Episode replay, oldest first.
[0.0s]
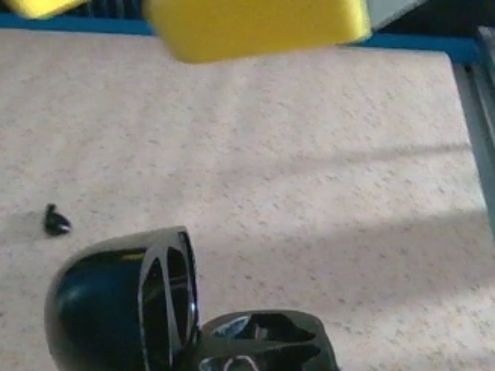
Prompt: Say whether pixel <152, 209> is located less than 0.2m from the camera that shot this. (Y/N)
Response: N.

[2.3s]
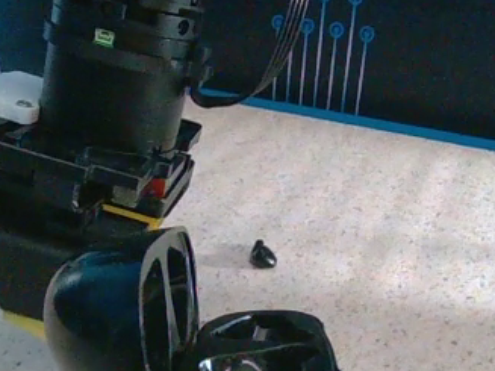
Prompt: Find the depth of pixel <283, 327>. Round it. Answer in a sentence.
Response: The picture puts pixel <283, 327> at a depth of 0.09m.

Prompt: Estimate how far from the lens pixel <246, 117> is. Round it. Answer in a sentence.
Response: The depth of pixel <246, 117> is 0.68m.

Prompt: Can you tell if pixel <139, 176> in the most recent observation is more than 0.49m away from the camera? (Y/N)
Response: N.

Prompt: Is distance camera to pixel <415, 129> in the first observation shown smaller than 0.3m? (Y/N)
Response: N.

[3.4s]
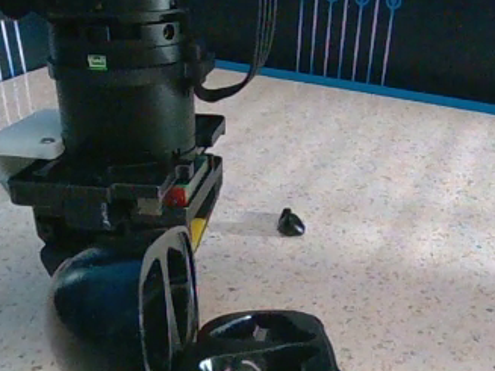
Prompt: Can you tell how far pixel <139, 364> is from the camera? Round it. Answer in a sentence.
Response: The depth of pixel <139, 364> is 0.07m.

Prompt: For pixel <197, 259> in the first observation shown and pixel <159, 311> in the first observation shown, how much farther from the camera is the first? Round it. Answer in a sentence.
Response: The difference in camera distance, pixel <197, 259> in the first observation shown minus pixel <159, 311> in the first observation shown, is 0.29m.

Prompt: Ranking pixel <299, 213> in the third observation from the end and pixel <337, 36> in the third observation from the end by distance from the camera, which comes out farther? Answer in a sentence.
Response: Between pixel <299, 213> in the third observation from the end and pixel <337, 36> in the third observation from the end, the one lying at greater depth is pixel <299, 213> in the third observation from the end.

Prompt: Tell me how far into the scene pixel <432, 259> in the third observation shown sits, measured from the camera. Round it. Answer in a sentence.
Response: Pixel <432, 259> in the third observation shown is at a depth of 0.36m.

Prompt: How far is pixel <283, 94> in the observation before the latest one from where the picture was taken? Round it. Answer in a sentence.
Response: Pixel <283, 94> in the observation before the latest one sits 0.76m from the camera.

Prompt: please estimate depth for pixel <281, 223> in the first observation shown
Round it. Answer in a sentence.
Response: The z-distance from the camera to pixel <281, 223> in the first observation shown is 0.39m.

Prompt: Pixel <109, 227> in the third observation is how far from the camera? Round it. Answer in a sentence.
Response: Relative to the camera, pixel <109, 227> in the third observation sits at a depth of 0.23m.

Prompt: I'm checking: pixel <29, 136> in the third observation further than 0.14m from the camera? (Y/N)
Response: Y.

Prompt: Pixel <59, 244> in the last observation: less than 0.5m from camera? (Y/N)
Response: Y.

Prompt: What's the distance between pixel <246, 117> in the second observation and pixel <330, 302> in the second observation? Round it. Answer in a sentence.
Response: From pixel <246, 117> in the second observation to pixel <330, 302> in the second observation it is 0.35m.

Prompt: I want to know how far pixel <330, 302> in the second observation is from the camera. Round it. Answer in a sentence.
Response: The camera sees pixel <330, 302> in the second observation at a depth of 0.36m.

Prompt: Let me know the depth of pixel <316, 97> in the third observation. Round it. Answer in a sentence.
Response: Relative to the camera, pixel <316, 97> in the third observation sits at a depth of 0.64m.

